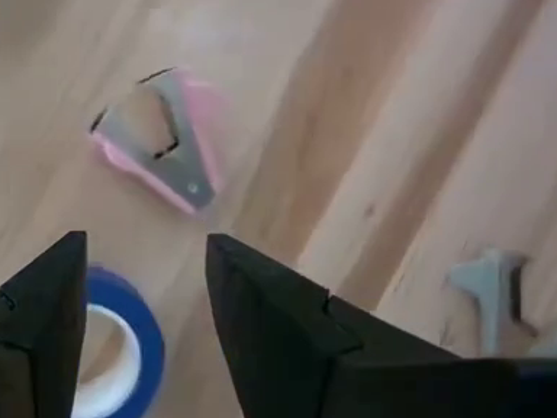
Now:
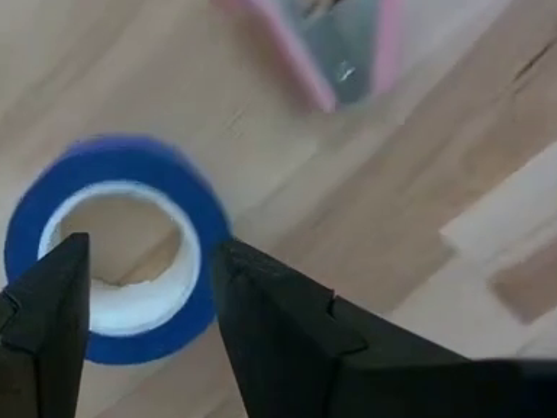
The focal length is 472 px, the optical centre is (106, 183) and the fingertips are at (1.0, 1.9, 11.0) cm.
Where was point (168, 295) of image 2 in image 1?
[119, 387]
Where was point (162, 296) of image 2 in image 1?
[114, 389]
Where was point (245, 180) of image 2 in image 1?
[153, 276]
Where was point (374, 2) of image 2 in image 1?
[195, 143]
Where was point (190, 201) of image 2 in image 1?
[118, 306]
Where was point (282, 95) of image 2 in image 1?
[159, 212]
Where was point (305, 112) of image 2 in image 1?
[178, 219]
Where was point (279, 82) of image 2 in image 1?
[154, 204]
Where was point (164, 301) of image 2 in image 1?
[116, 392]
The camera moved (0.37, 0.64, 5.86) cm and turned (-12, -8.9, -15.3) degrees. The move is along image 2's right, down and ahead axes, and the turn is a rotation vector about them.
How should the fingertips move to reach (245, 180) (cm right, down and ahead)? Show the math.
Same point in image 1: (153, 276)
Lens distortion: small
Without the rotation = (153, 276) rotated by (12, 8.9, 15.3) degrees = (213, 197)
Disparity in x = 213 − 245 = -32 px
Pixels from centre = 213 − 106 = 107 px
Depth = (focal length × move right − pixels from centre × move ahead) / disparity = (472 × 0.37 − 107 × 5.86) / (-32) = (174.64 − 627.02) / (-32) = -452.38 / (-32) = 14.1 cm
Right of the camera = (x − centre x) × depth / focal length = (245 − 106) × 14.1 / 472 = 4.2 cm
Down from the camera = (y − centre y) × depth / focal length = (180 − 183) × 14.1 / 472 = -0.1 cm
Offset = (right, down, depth) − fingertips = (4.2, -0.1, 14.1) − (1.0, 1.9, 11.0) = (3.2, -2.0, 3.1) cm
Is that point where the fingertips would close? no
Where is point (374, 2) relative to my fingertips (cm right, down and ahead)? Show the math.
Same point in image 1: (195, 143)
Lens distortion: small
Without the rotation = (195, 143) rotated by (12, 8.9, 15.3) degrees = (300, 75)
Disparity in x = 300 − 374 = -74 px
Pixels from centre = 300 − 106 = 194 px
Depth = (focal length × move right − pixels from centre × move ahead) / disparity = (472 × 0.37 − 194 × 5.86) / (-74) = (174.64 − 1136.84) / (-74) = -962.2 / (-74) = 13.0 cm
Right of the camera ≈ 7.5 cm
Down from the camera ≈ -5.1 cm
Offset = (right, down, depth) − fingertips = (7.5, -5.1, 13.0) − (1.0, 1.9, 11.0) = (6.5, -7.0, 2.0) cm
Is that point where the fingertips would close? no
